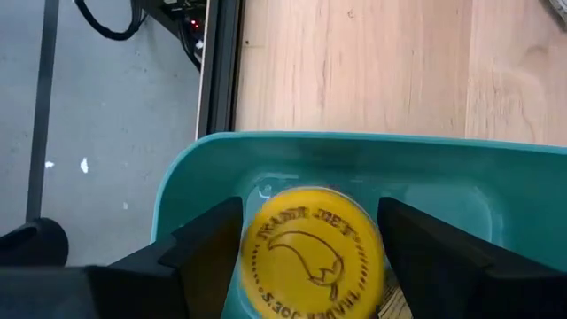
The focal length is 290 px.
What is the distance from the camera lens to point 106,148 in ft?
3.828

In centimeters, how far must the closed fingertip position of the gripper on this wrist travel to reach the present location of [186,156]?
5.9

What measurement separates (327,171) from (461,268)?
121mm

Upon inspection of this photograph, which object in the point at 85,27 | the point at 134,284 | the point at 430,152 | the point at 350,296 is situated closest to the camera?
the point at 134,284

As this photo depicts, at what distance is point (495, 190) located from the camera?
0.171 metres

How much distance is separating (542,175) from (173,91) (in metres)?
1.173

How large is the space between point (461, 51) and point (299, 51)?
0.343ft

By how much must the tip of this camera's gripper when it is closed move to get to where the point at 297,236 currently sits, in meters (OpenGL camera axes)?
(-0.007, -0.003, 0.024)

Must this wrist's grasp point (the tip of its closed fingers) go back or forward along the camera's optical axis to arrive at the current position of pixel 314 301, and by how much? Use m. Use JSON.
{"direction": "back", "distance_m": 0.026}

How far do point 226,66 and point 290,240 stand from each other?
142 mm

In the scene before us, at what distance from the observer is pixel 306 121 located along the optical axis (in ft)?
0.642

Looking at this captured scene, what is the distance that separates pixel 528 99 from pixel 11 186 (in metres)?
1.726

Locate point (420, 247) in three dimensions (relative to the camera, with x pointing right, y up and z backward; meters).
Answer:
(0.039, -0.025, -0.083)

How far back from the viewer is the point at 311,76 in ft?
0.643

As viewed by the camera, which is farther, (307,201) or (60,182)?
(60,182)

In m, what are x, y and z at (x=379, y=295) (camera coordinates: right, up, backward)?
(0.027, -0.039, -0.083)

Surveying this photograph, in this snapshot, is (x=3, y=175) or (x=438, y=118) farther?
(x=3, y=175)

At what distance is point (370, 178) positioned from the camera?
0.180m

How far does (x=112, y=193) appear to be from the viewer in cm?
115.9

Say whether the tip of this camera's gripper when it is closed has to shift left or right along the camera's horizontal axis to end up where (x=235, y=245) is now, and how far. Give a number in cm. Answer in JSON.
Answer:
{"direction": "left", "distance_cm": 2.6}

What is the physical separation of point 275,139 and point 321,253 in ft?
0.187

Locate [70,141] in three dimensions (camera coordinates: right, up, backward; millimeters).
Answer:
(-907, 87, -1196)

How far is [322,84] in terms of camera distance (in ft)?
0.639

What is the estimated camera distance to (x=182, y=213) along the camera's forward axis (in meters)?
0.139

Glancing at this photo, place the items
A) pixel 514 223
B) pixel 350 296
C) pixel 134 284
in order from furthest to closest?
pixel 514 223, pixel 350 296, pixel 134 284

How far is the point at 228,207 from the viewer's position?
93 mm

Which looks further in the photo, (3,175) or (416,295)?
(3,175)
